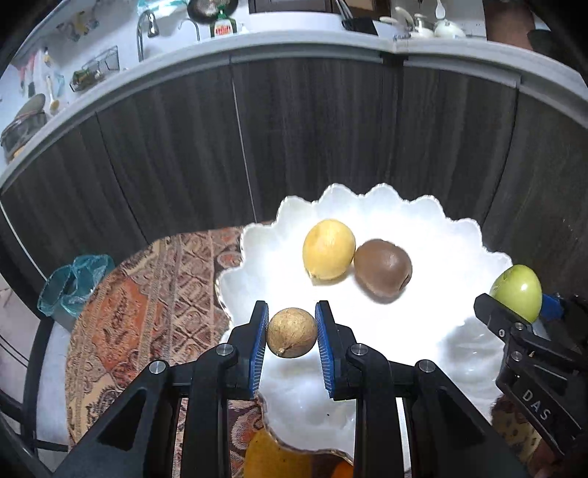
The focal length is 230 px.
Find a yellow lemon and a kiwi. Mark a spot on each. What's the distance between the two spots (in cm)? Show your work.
Yellow lemon: at (329, 244), depth ≈ 21.1 cm
Kiwi: at (382, 264), depth ≈ 19.2 cm
Offset across the image ≈ 4.9 cm
Depth offset = 21.1 - 19.2 = 1.9 cm
Distance = sqrt(offset across the image^2 + depth offset^2) = sqrt(4.9^2 + 1.9^2) = 5.3 cm
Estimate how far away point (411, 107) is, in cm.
44.1
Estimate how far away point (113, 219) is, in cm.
58.3
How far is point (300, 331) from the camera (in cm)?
9.9
